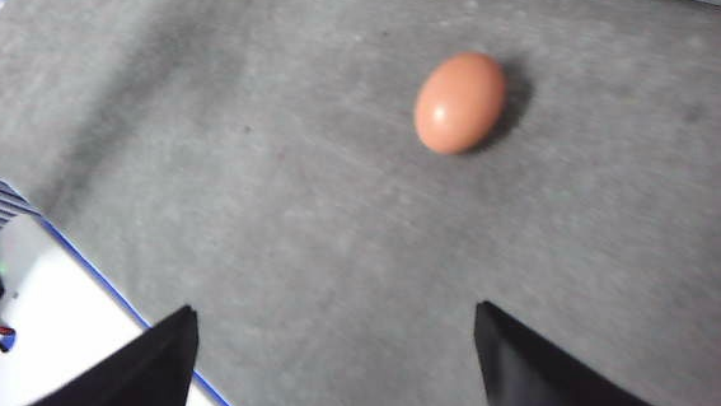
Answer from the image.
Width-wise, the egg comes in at 58 millimeters.
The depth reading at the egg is 302 millimeters.
